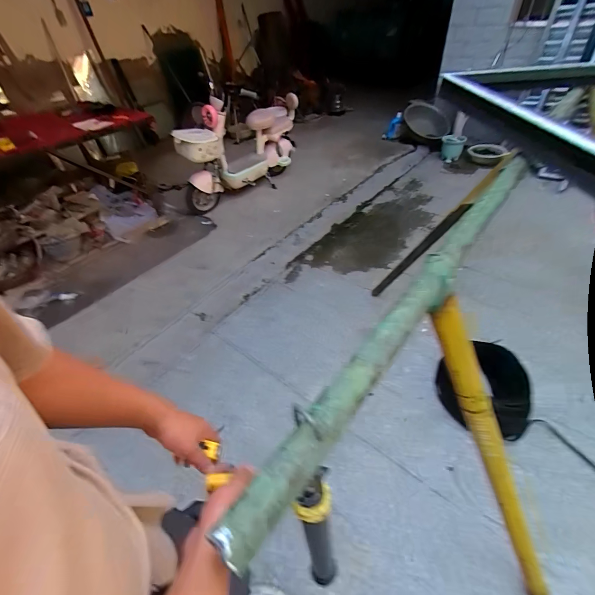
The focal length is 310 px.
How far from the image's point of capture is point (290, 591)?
1.063 metres

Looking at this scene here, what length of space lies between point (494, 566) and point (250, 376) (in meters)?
1.227

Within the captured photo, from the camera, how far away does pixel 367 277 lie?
7.161 feet

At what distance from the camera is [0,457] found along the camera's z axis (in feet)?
0.636

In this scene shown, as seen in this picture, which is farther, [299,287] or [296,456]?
[299,287]

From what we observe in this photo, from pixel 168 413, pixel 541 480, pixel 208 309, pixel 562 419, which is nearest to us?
pixel 168 413

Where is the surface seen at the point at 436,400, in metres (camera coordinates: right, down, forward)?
(0.678, 0.502, 1.527)

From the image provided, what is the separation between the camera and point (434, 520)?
118.2cm

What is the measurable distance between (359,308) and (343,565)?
1247mm

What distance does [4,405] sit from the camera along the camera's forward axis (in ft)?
0.676

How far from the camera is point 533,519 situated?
118.8 cm

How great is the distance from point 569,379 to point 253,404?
1622 millimetres

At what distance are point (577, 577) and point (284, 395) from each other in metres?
1.231

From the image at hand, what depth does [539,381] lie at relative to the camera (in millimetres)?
1597

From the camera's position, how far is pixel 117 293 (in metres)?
2.304

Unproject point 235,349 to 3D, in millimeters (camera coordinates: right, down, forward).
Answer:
(-365, 304, 1827)

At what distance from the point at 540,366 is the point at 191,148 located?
260.0 cm

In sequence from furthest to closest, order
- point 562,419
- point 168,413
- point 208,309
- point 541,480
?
point 208,309 > point 562,419 > point 541,480 > point 168,413

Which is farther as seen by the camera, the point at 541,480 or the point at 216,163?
the point at 216,163

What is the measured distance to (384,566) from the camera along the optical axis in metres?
1.100

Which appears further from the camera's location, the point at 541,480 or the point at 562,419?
the point at 562,419

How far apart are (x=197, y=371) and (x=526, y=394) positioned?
1568 millimetres

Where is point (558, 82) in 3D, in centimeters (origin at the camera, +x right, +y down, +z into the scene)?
(109.0, -90.0, 130.8)
